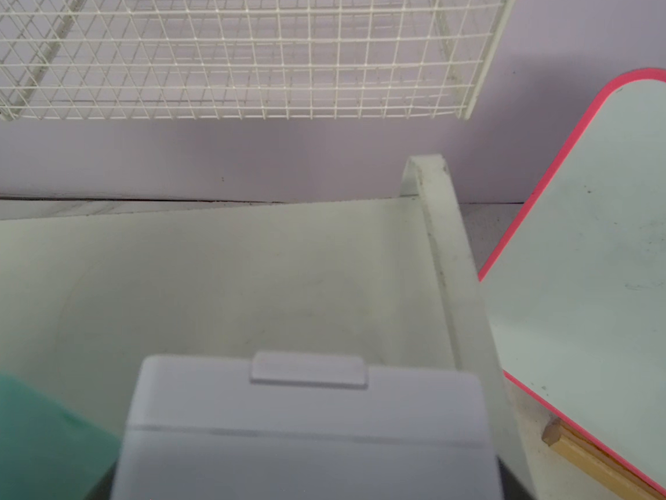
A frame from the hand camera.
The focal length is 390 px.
The spot at pixel [539, 368] is at a depth of 39 cm.
Measured point to point, the spot at pixel [238, 155] and the spot at pixel [517, 319] are 34 cm apart.
Between the spot at pixel [517, 319] and the spot at pixel [197, 145], the greater distance from the camera belongs to the spot at pixel [197, 145].
Of the spot at pixel [523, 370] and the spot at pixel [580, 13], the one nearer the lens is the spot at pixel [580, 13].
